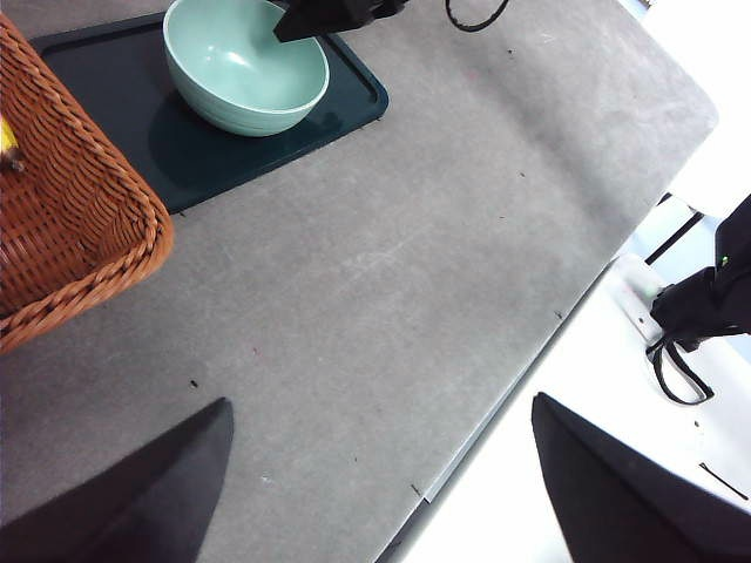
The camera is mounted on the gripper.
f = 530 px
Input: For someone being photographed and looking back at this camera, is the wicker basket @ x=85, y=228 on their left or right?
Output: right
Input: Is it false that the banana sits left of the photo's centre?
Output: no
